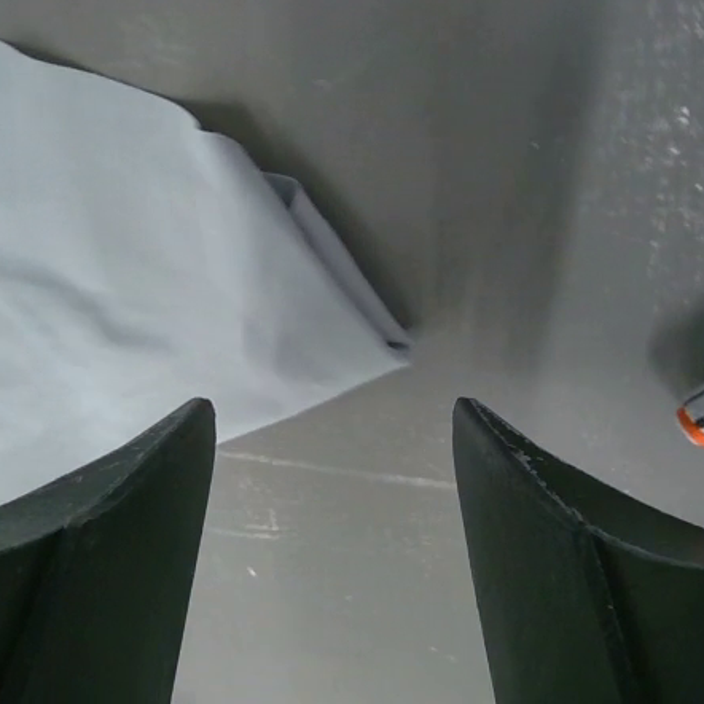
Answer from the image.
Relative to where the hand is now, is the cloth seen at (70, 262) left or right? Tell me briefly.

The cloth seen at (70, 262)? left.

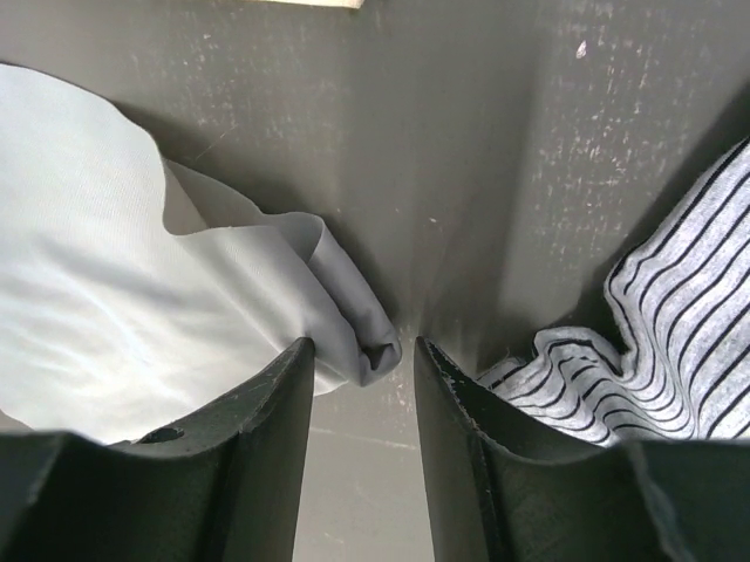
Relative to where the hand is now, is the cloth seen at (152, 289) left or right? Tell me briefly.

The cloth seen at (152, 289)? left.

